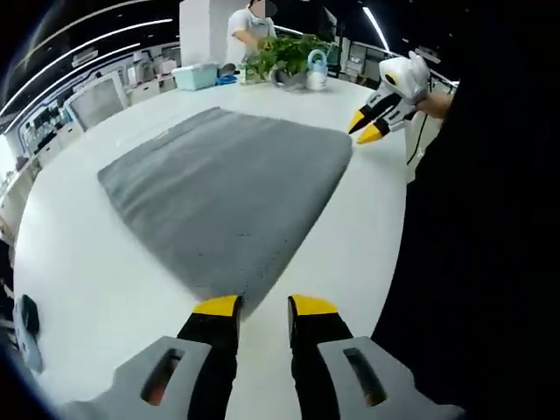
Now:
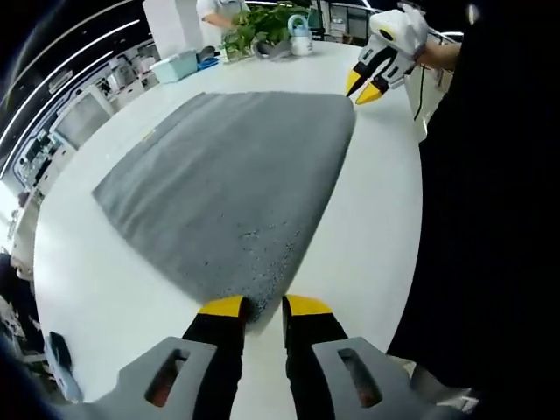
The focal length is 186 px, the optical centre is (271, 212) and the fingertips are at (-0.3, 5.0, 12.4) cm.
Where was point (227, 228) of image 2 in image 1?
[223, 228]
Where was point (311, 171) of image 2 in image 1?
[306, 193]
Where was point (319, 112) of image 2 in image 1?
[321, 146]
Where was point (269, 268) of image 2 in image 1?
[258, 266]
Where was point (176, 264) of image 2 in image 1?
[172, 252]
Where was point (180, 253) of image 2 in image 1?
[177, 243]
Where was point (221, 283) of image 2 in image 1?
[213, 273]
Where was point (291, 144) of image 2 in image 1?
[291, 169]
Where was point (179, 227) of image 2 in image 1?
[180, 221]
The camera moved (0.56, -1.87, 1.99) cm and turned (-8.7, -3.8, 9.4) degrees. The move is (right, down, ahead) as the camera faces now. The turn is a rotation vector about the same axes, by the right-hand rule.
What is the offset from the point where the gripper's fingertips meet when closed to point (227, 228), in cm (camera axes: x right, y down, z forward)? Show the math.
In image 1: (223, 228)
Lens distortion: small
Without the rotation = (223, 228) rotated by (8.7, 3.8, -9.4) degrees = (237, 206)
Shift in y = 206 - 228 = -22 px
Pixels from centre = 206 - 212 = -6 px
Depth = (focal length × move down - pixels from centre × move ahead) / shift = (186 × (-1.87) - (-6) × 1.99) / (-22) = (-347.82 - (-11.94)) / (-22) = -335.88 / (-22) = 15.3 cm
Right of the camera = (x - centre x) × depth / focal length = (227 - 271) × 15.3 / 186 = -3.6 cm
Down from the camera = (y - centre y) × depth / focal length = (228 - 212) × 15.3 / 186 = 1.3 cm
Offset = (right, down, depth) - fingertips = (-3.6, 1.3, 15.3) - (-0.3, 5.0, 12.4) = (-3.3, -3.7, 2.9) cm
Between the fingers? no
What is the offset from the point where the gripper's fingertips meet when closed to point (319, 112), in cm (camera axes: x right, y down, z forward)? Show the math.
In image 1: (321, 146)
Lens distortion: too large to triangulate
Estimated depth ≈ 25.1 cm
Right of the camera ≈ 7.5 cm
Down from the camera ≈ -15.5 cm
Offset = (right, down, depth) - fingertips = (7.5, -15.5, 25.1) - (-0.3, 5.0, 12.4) = (7.8, -20.5, 12.7) cm
Between the fingers? no
